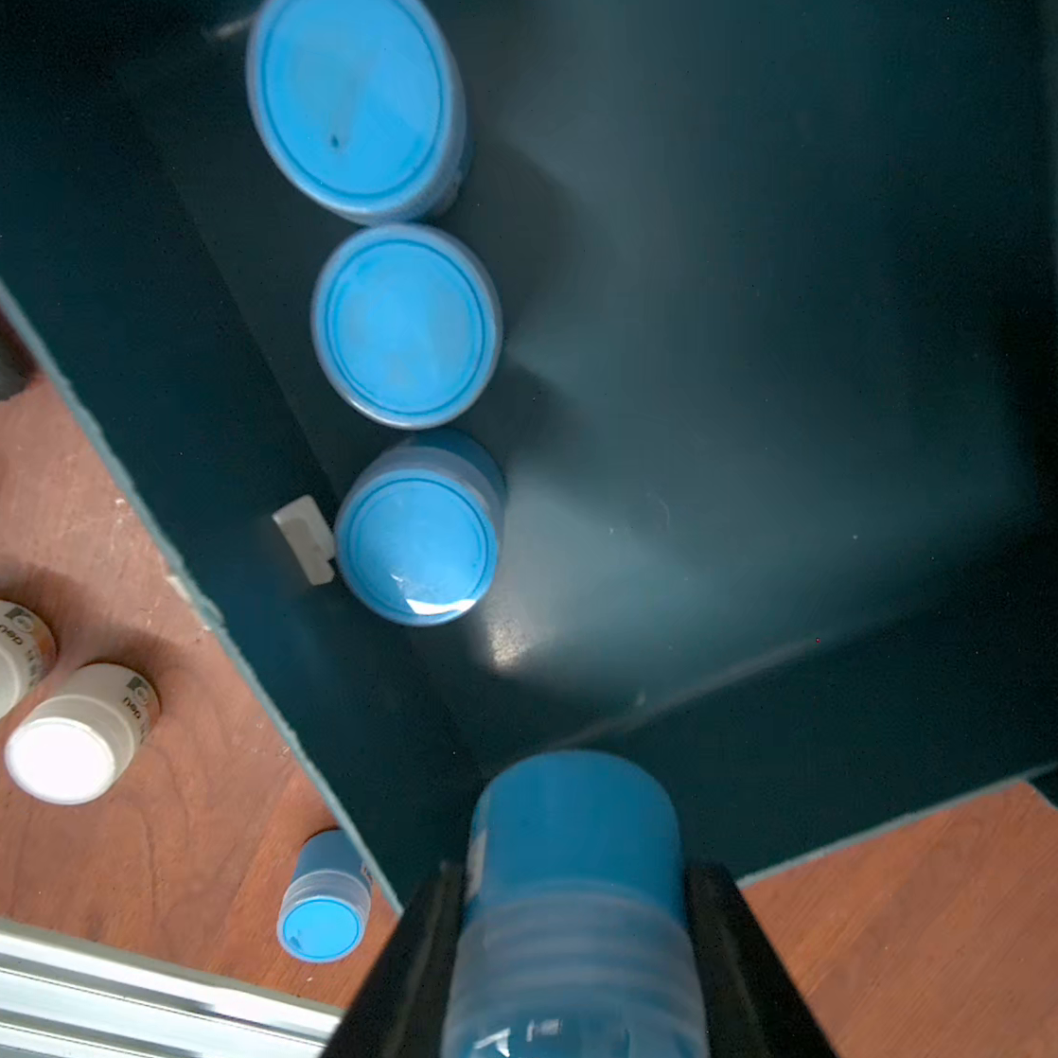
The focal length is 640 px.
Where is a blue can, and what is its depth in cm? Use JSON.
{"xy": [353, 66], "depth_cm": 10.2}
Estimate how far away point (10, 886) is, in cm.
25.9
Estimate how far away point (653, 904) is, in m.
0.074
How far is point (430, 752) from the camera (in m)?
0.160
